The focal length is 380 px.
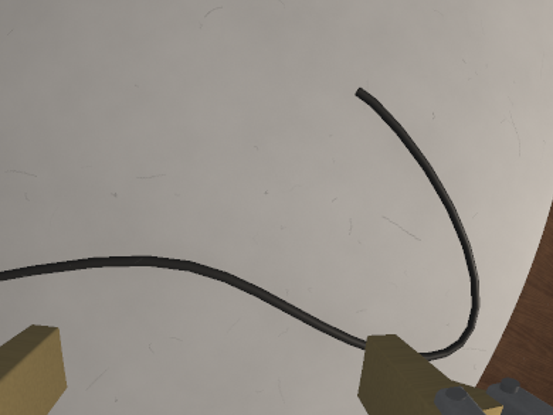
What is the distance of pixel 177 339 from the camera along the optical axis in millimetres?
196

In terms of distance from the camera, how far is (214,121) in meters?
0.193

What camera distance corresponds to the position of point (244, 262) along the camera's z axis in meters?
0.198

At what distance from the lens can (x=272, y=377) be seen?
0.670 ft

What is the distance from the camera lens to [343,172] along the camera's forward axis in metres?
0.203

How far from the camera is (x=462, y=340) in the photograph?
21.4 cm

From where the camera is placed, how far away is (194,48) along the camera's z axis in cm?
18.9

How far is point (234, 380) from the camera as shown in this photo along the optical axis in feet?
0.661

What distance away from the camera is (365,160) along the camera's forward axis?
20.4 centimetres
